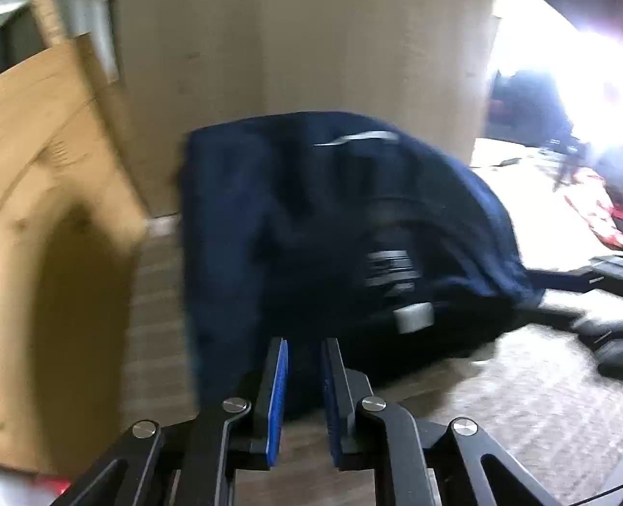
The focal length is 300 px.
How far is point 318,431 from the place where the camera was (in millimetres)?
206

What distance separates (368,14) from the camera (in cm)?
25.8

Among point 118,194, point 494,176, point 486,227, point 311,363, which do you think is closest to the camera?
point 311,363

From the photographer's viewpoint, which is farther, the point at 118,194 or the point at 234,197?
the point at 118,194

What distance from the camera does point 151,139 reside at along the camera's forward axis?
0.290m

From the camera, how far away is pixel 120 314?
0.239m

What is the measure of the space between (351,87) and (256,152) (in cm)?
20.3

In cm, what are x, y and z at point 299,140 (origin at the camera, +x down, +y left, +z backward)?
(-8.1, 0.8, -20.5)

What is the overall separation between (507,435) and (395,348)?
0.635 ft

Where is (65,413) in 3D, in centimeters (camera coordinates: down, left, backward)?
(10.7, 16.7, -12.9)

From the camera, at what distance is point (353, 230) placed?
0.568ft

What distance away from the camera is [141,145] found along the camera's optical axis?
289mm

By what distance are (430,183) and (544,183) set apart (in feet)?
1.993

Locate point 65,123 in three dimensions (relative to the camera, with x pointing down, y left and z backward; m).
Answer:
(-0.124, 0.226, -0.187)

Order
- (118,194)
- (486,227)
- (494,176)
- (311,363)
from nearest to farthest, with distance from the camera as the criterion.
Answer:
1. (311,363)
2. (486,227)
3. (118,194)
4. (494,176)

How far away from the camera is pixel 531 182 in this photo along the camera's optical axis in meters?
0.534

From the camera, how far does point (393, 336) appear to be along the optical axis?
0.495 feet

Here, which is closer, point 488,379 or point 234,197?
point 234,197

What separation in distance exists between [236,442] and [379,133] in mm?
232

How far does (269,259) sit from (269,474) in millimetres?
165

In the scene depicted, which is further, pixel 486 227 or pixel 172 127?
pixel 172 127

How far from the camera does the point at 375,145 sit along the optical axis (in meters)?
0.214

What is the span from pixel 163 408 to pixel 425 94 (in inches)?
18.15
